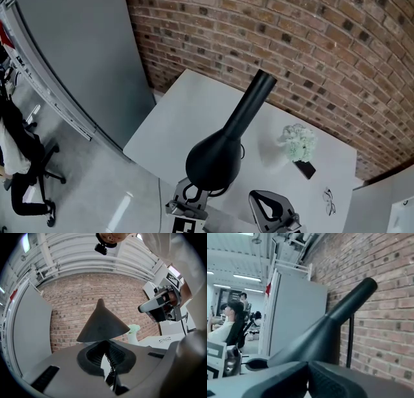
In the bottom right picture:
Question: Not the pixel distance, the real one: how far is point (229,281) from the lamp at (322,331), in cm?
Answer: 445.8

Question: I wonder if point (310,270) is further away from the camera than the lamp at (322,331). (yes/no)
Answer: Yes

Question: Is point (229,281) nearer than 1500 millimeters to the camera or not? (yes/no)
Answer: No

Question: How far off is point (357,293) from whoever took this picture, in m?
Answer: 0.234

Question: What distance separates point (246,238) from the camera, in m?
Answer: 1.955

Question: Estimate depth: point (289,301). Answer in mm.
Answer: 891

